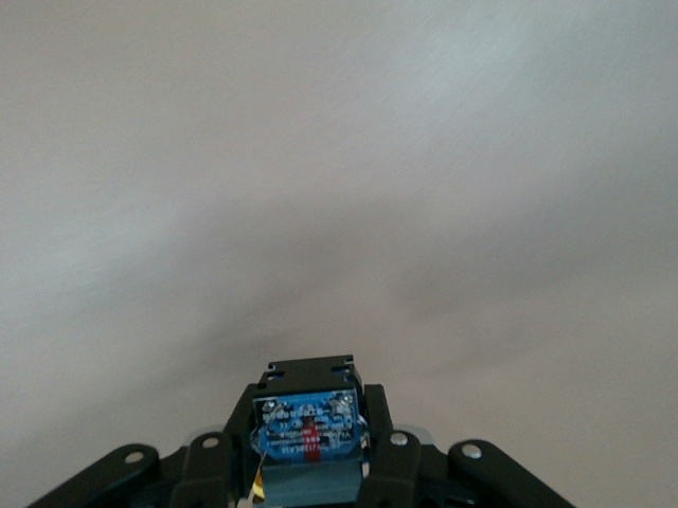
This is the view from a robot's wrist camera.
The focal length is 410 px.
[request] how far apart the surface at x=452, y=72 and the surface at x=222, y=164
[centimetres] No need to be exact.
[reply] Approximately 14 centimetres.
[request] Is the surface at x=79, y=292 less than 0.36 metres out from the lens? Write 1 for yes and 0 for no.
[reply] 1
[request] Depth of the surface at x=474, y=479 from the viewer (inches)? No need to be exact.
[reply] I'd say 4 inches.
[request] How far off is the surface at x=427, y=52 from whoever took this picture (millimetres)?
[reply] Roughly 226 millimetres from the viewpoint.
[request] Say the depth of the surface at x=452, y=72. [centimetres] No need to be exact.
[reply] The depth is 23 centimetres.
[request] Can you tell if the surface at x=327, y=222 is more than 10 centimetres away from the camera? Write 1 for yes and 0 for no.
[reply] 1
